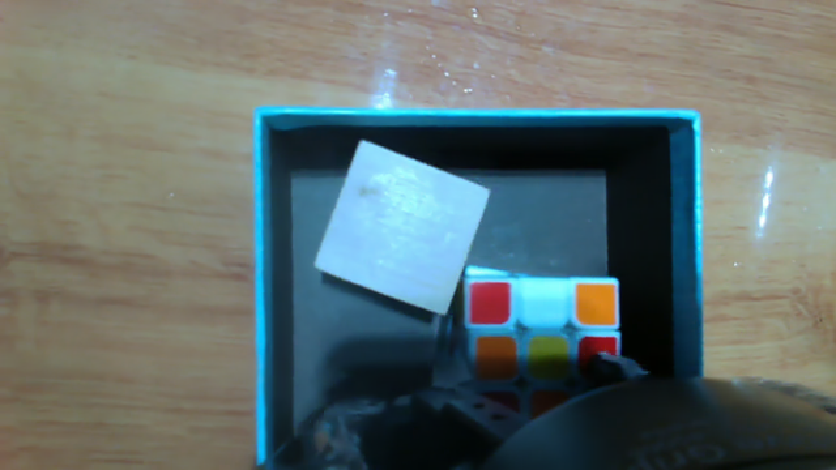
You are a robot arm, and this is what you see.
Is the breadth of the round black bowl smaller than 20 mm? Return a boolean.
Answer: This image doesn't seem to have a round black bowl in it.
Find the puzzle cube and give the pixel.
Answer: (541,330)
